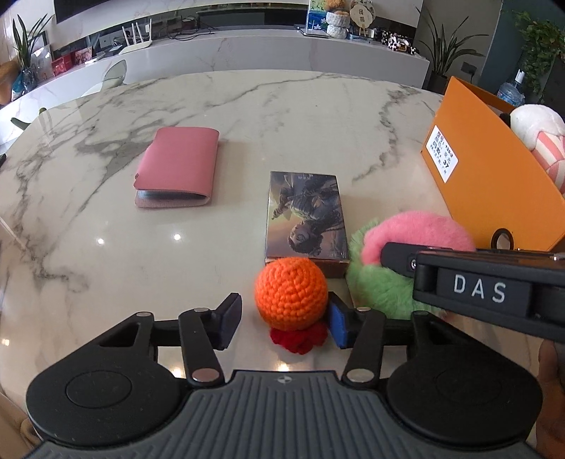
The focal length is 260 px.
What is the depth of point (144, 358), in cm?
6.2
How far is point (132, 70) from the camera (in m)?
1.078
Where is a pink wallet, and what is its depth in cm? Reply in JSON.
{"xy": [177, 170], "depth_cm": 21.3}
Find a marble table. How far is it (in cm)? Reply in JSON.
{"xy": [300, 117], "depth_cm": 32.0}
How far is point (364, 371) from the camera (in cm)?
6.1
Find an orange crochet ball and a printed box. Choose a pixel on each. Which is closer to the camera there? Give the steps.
Orange crochet ball: pixel (291, 294), depth ≈ 12.3 cm
Printed box: pixel (306, 215), depth ≈ 18.6 cm
Compare the depths: 12.3 < 18.6
Answer: orange crochet ball
